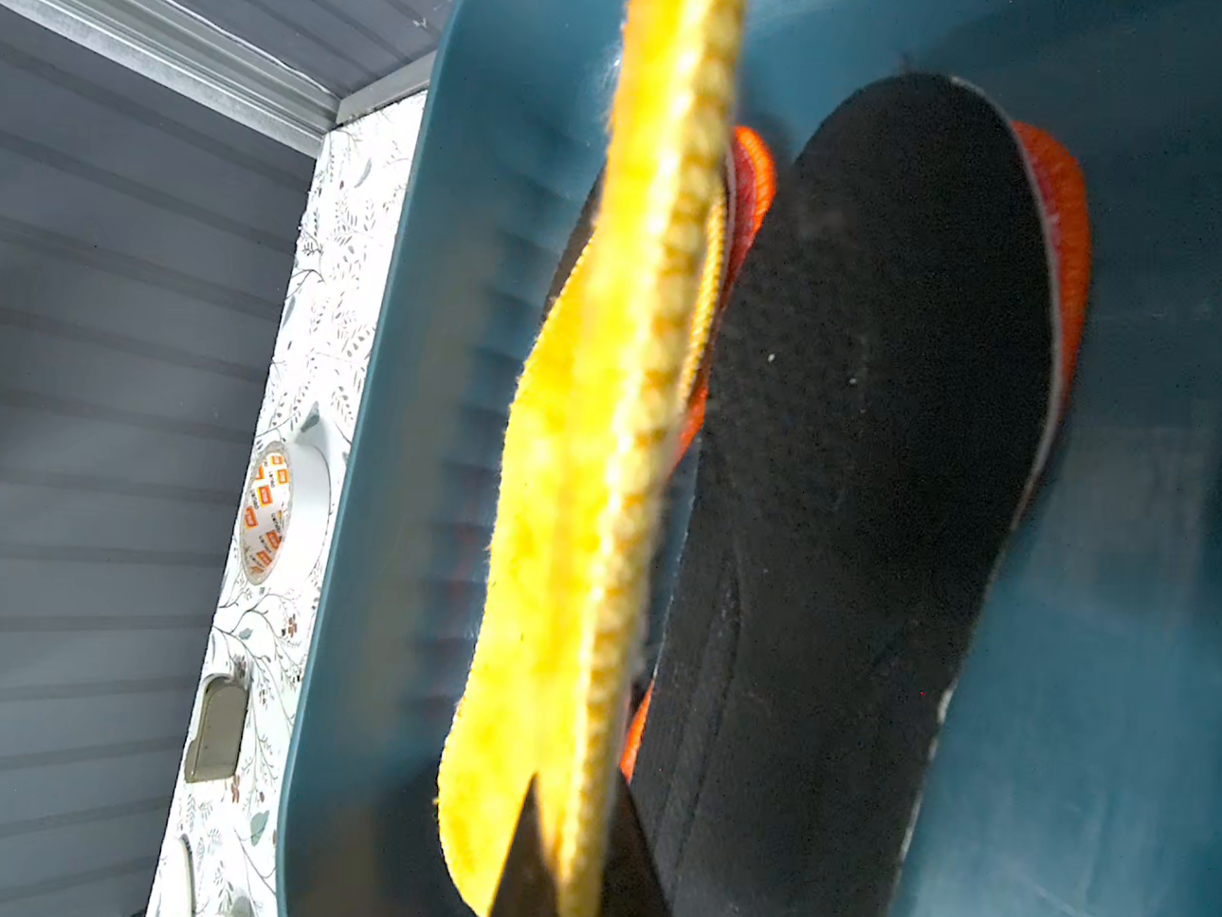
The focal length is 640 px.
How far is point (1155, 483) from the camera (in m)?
0.12
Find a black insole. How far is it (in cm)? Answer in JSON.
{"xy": [876, 422], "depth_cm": 14.3}
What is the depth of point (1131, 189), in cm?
13.4
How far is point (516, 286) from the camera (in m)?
0.26
